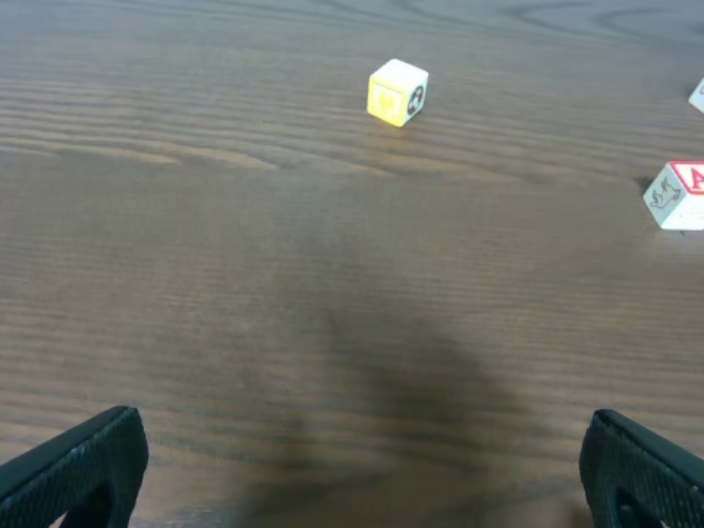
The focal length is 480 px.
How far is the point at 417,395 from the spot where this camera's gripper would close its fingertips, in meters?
0.13

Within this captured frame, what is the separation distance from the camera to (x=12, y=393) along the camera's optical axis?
0.677 feet

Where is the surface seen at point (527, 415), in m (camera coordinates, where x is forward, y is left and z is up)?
(0.215, -0.080, -0.069)

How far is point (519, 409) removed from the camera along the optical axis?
0.22 metres

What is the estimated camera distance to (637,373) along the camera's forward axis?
231 mm

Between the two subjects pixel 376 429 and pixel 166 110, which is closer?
pixel 376 429

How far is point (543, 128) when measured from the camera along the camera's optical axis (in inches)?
13.74

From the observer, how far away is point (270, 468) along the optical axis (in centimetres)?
19.5

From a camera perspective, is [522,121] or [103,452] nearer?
[103,452]

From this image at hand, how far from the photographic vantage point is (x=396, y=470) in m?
0.20

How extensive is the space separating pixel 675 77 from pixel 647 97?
0.05m

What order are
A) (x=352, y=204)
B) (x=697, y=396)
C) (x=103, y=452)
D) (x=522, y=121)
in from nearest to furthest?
(x=103, y=452), (x=697, y=396), (x=352, y=204), (x=522, y=121)

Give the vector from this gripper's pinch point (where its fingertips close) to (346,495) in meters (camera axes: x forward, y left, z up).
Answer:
(0.095, 0.003, -0.059)

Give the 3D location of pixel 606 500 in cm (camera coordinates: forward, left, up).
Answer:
(8.5, -4.7, -4.3)

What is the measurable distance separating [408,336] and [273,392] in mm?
70

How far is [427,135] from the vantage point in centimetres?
33.5

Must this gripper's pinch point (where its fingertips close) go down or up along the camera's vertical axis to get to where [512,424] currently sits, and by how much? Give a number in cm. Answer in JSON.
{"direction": "down", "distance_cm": 3.8}

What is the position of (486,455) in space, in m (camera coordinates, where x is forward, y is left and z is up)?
(0.203, -0.058, -0.082)

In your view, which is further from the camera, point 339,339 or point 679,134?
point 679,134

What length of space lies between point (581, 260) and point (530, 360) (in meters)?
0.08

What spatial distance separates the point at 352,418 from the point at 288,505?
0.142 feet

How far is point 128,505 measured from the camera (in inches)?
3.58

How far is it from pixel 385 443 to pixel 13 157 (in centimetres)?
27.9

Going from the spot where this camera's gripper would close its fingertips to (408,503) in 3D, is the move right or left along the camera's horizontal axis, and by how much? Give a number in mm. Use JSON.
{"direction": "right", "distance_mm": 22}

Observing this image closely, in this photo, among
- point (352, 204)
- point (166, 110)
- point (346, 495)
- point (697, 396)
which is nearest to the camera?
point (346, 495)

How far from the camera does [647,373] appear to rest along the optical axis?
232 mm

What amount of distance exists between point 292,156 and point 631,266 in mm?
217
